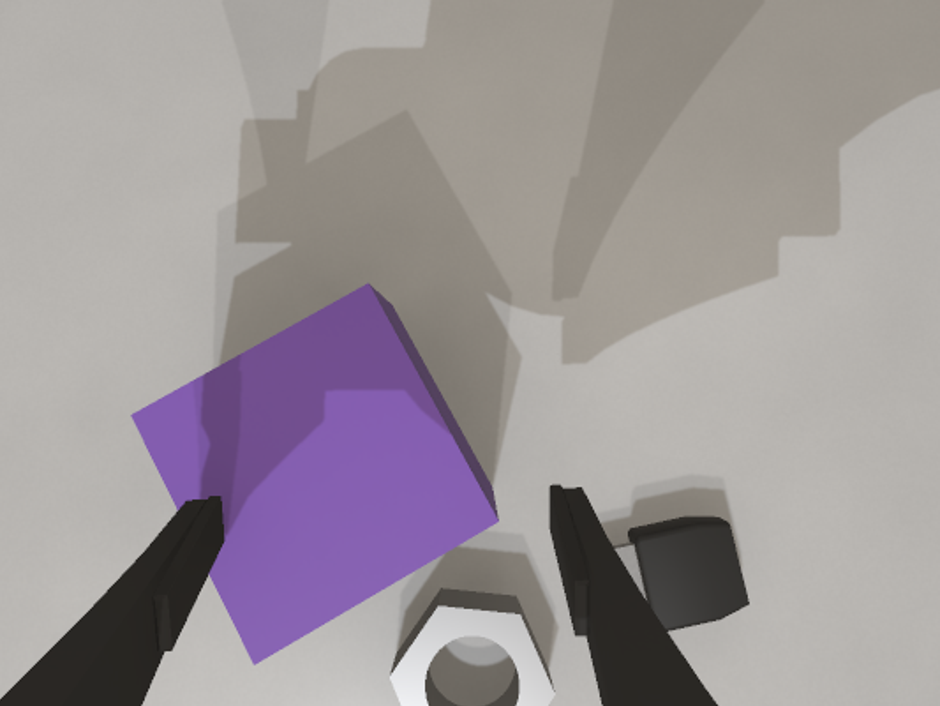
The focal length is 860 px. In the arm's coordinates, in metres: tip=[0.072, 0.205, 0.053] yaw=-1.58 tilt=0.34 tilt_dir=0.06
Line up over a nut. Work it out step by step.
Nut: pixel (480, 620)
Going straight down, the gripper lands at: (388, 510)
Offset right in the picture ~ 0.013 m
Offset up in the picture ~ -0.024 m
Picture right, in the arm's axes = (cos(yaw), sin(yaw)) = (cos(-1.58), sin(-1.58)) = (-0.009, -1.000)
Picture up, in the arm's axes = (-sin(yaw), cos(yaw)) = (1.000, -0.009)
Move = offset right * picture right + offset up * picture up = 0.013 * (-0.009, -1.000) + (-0.024) * (1.000, -0.009) = (-0.024, -0.013) m
Goal = tip + move = (0.072, 0.205) + (-0.024, -0.013) = (0.048, 0.192) m
Distance to move = sqrt((-0.024)**2 + (-0.013)**2) = 0.027 m
Lined up already (within 0.02 m)? 0.027 >= 0.02, so no
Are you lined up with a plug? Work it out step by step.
Plug: pixel (686, 569)
Going straight down, the gripper lands at: (388, 510)
Offset right in the picture ~ 0.052 m
Offset up in the picture ~ -0.017 m
Picture right, in the arm's axes = (cos(yaw), sin(yaw)) = (cos(-1.58), sin(-1.58)) = (-0.009, -1.000)
Picture up, in the arm's axes = (-sin(yaw), cos(yaw)) = (1.000, -0.009)
Move = offset right * picture right + offset up * picture up = 0.052 * (-0.009, -1.000) + (-0.017) * (1.000, -0.009) = (-0.017, -0.052) m
Goal = tip + move = (0.072, 0.205) + (-0.017, -0.052) = (0.055, 0.153) m
Distance to move = sqrt((-0.017)**2 + (-0.052)**2) = 0.055 m
Lined up (within 0.02 m)? 0.055 >= 0.02, so no
